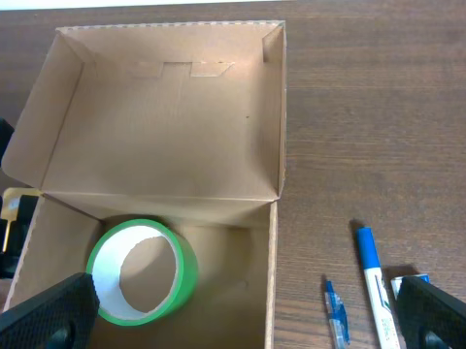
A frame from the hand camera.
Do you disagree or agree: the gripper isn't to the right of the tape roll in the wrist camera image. Disagree
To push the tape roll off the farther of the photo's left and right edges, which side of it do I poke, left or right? Left
